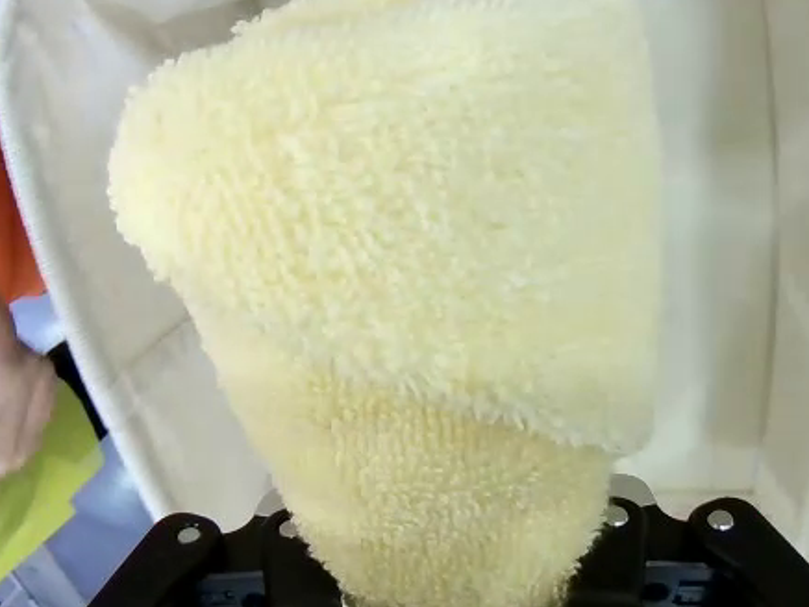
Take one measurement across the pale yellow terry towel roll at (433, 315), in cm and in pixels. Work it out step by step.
True size: about 5.9 cm
Edge pixels: (191, 315), (658, 315)
Size in pixels = 658 - 191 = 467 px
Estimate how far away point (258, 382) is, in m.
0.080
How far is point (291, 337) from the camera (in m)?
0.074
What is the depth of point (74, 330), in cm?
19.1
